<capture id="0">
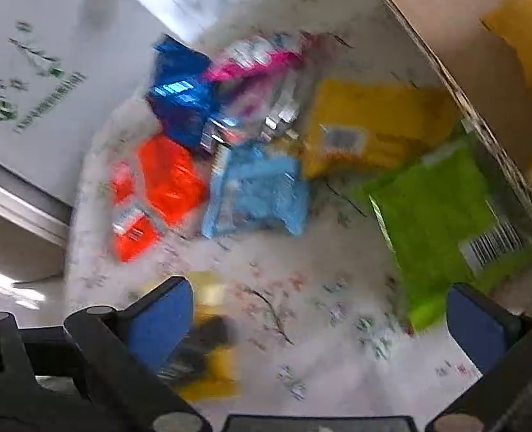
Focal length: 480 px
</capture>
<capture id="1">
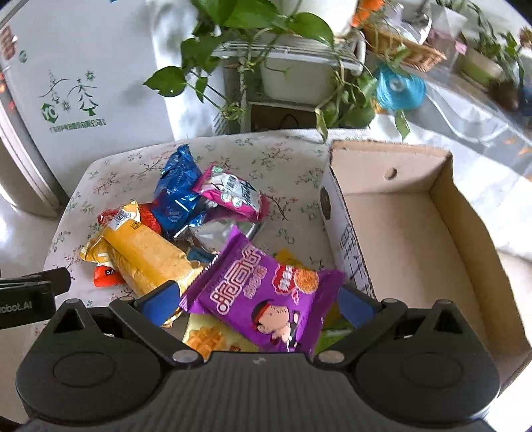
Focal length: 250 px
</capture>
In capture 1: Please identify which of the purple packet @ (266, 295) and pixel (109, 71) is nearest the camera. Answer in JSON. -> {"answer": "purple packet @ (266, 295)"}
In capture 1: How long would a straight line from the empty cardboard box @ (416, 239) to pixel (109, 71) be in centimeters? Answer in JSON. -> {"answer_cm": 51.8}
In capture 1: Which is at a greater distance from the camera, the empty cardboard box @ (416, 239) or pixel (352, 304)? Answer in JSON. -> {"answer": "empty cardboard box @ (416, 239)"}
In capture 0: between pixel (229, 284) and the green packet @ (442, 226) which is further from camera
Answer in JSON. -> {"answer": "pixel (229, 284)"}
